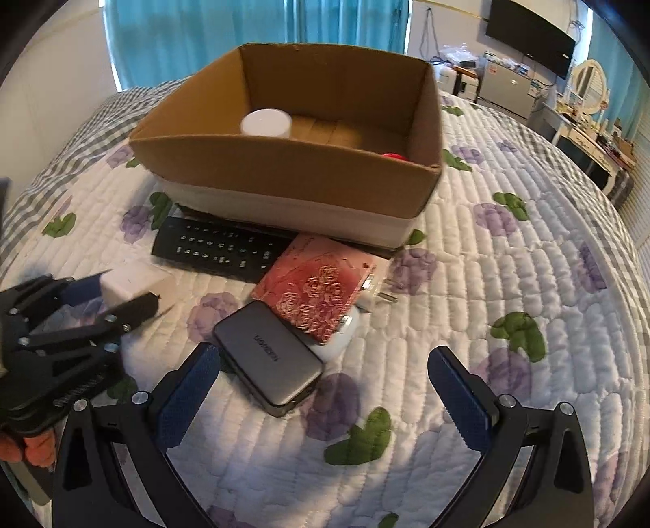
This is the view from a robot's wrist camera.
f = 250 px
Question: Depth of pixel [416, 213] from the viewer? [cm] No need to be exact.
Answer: Depth: 14 centimetres.

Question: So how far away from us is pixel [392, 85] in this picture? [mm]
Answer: Roughly 201 millimetres from the viewpoint.

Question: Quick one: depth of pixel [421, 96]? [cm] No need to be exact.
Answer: Somewhere near 19 centimetres.

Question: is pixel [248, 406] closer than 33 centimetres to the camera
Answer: Yes.

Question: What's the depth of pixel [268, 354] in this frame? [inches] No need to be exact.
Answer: It's about 5 inches away.

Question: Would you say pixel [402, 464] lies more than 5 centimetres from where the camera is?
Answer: Yes.

